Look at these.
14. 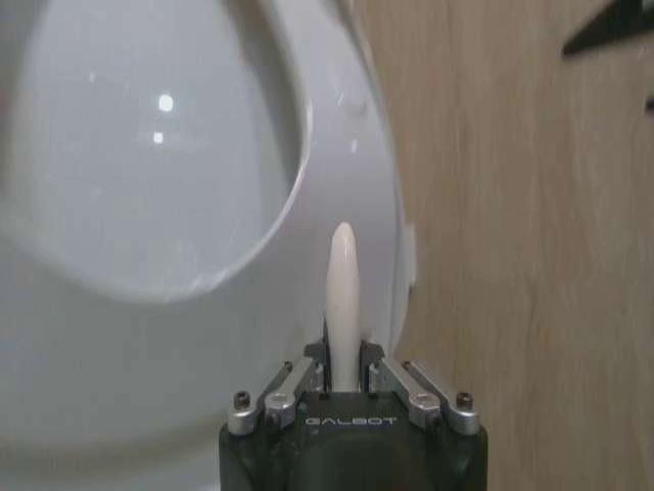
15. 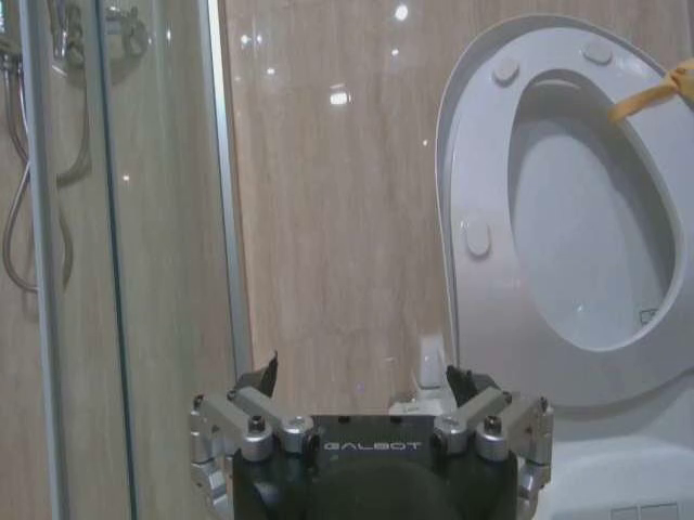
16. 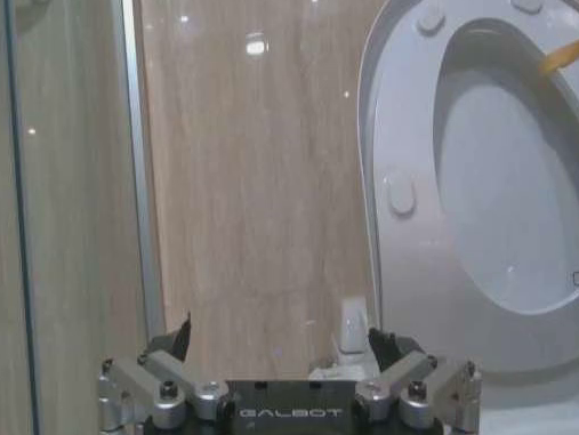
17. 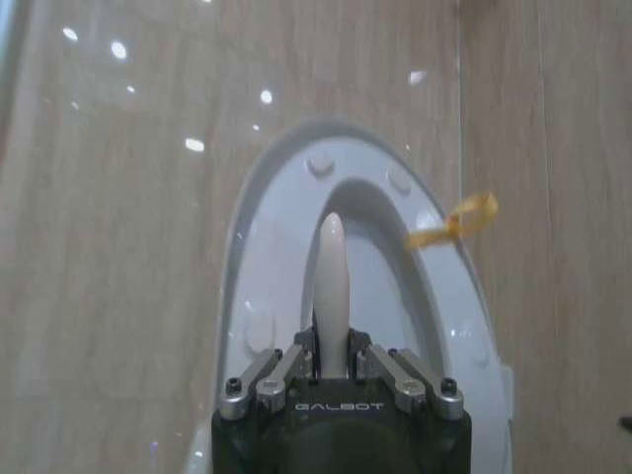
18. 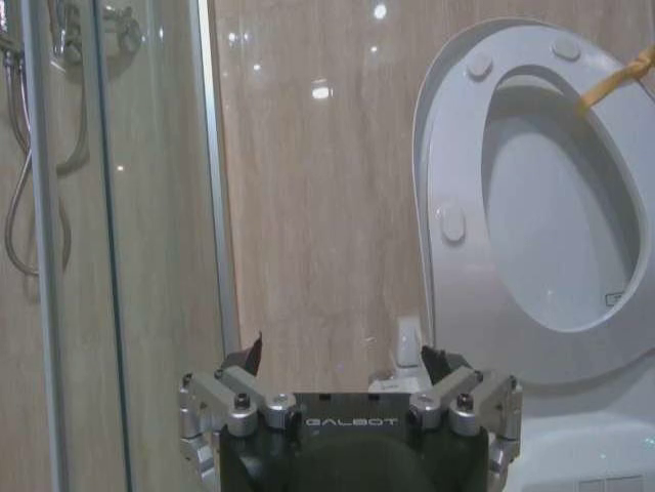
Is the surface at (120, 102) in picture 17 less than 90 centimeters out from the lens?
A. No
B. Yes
B.
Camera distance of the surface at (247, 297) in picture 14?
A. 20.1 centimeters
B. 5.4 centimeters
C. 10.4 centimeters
A.
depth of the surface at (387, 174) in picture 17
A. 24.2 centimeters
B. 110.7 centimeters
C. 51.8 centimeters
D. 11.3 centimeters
C.
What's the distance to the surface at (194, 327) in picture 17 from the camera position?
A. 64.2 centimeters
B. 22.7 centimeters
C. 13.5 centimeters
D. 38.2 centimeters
A.
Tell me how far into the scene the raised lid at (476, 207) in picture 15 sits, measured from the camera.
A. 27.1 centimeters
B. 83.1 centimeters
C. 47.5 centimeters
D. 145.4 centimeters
C.
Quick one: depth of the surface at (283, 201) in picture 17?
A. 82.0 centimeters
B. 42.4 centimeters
B.
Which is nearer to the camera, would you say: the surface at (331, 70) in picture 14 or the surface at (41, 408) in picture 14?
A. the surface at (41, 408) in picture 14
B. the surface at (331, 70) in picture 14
A.
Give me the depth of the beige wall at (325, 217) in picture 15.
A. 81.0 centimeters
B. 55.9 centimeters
A.
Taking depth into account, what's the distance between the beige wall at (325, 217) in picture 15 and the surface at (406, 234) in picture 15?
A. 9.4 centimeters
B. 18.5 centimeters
B.
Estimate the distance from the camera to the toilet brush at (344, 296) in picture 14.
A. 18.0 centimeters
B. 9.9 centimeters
A.
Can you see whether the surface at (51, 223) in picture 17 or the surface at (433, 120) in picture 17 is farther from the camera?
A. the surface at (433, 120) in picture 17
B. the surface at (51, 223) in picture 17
A.
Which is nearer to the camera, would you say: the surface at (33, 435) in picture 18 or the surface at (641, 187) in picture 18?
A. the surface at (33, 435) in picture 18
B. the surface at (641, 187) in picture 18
B.
